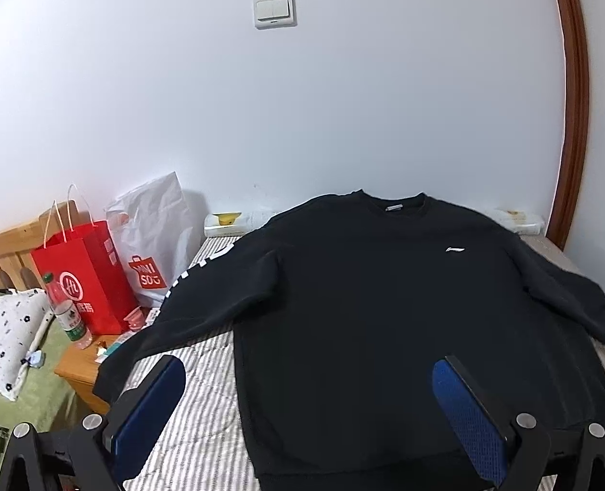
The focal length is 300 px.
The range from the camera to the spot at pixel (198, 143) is 640mm.
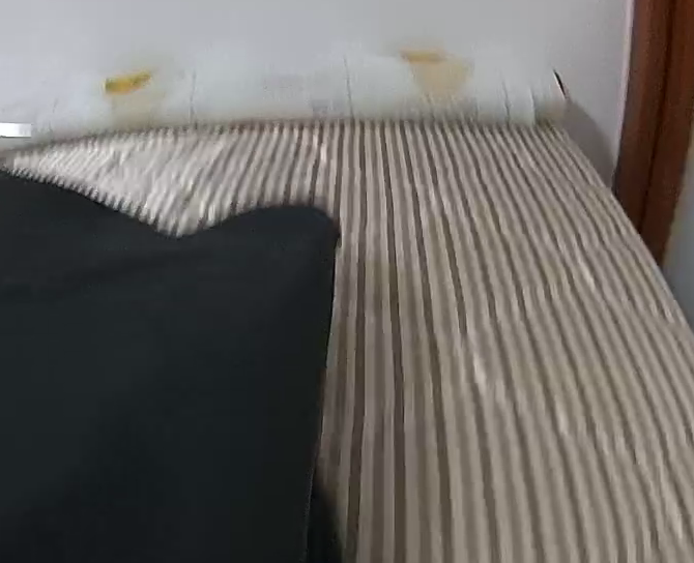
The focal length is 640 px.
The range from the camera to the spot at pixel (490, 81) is 487mm.
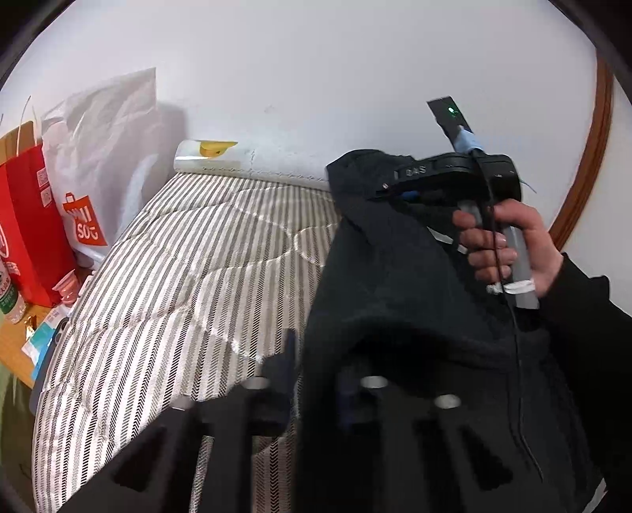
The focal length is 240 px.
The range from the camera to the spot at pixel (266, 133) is 332mm.
